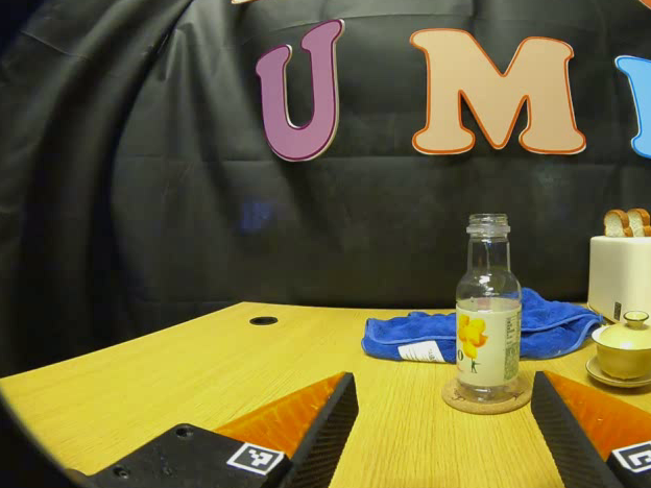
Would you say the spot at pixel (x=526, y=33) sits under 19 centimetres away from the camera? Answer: no
